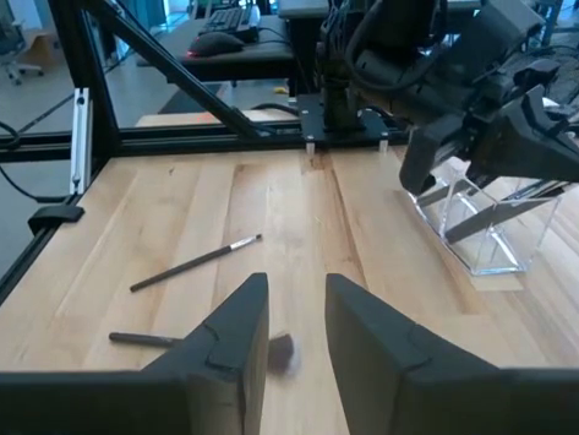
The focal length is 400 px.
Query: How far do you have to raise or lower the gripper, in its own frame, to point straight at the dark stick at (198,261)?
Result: down by 116 mm
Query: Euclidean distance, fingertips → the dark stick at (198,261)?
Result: 289 mm
